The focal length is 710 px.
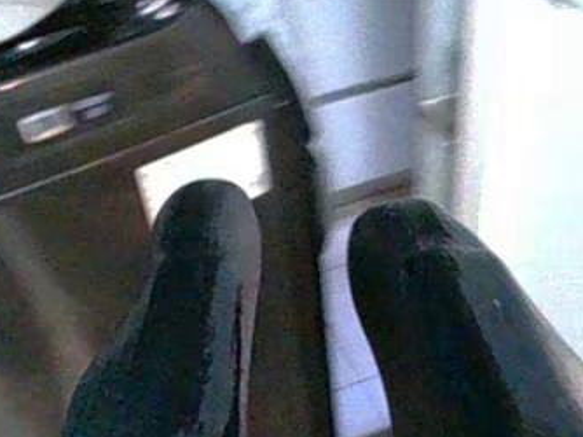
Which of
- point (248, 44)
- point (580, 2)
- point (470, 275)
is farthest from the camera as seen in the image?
point (248, 44)

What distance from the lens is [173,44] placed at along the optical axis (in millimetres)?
315

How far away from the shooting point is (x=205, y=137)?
1.125 ft

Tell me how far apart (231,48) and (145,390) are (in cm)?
27.9

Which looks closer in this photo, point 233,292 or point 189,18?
point 233,292

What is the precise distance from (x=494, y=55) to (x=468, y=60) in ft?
0.033

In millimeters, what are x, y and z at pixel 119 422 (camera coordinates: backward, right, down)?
(-61, -15, 17)

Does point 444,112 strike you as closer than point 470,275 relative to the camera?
No

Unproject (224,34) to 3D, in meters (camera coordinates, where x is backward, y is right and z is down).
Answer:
(-0.321, -0.031, -0.085)

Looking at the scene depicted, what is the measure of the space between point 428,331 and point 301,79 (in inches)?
11.26

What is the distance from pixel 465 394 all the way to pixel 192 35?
27.6 cm

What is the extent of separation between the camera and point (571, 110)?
26.8 cm

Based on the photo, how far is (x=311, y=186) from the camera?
389 millimetres

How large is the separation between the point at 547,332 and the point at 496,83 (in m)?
0.235

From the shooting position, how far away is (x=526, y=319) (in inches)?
2.80

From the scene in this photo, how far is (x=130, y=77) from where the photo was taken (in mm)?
315

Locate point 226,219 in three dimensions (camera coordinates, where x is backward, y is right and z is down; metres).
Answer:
(-0.092, -0.009, 0.000)

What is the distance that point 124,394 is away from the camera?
0.207 ft

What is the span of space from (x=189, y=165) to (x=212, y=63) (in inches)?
2.05

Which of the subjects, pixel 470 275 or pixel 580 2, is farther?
pixel 580 2

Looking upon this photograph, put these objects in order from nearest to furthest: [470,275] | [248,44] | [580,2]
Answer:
[470,275]
[580,2]
[248,44]

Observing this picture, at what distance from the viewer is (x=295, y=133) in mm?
363

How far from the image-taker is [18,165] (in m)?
0.316
